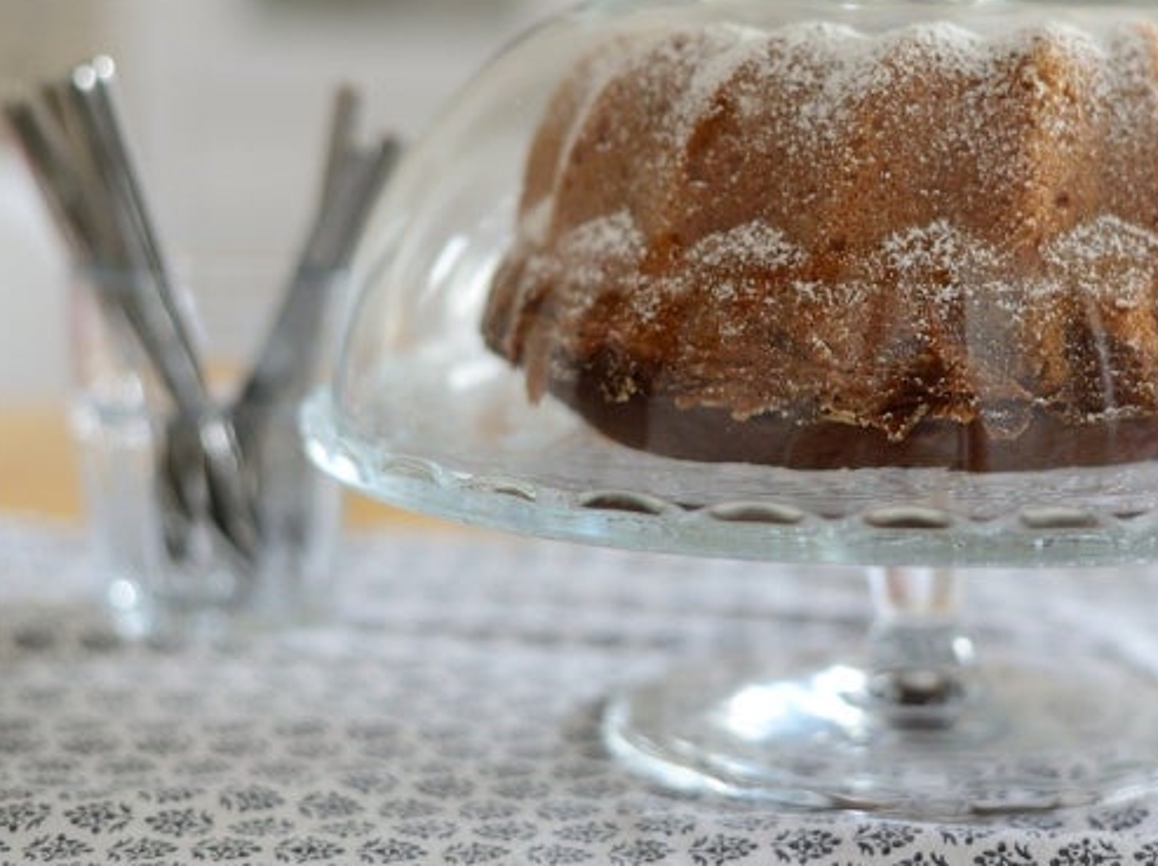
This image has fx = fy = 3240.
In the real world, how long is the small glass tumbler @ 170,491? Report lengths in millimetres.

Probably 112 mm.

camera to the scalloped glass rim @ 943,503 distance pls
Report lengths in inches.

It's about 30.5 in away.

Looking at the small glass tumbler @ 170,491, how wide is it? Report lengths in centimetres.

My estimate is 7.1 cm.

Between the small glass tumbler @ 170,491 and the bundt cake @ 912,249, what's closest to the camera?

Closer: the bundt cake

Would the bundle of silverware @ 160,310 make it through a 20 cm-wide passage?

yes

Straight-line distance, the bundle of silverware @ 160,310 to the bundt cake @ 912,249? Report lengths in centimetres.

The distance is about 31.1 cm.

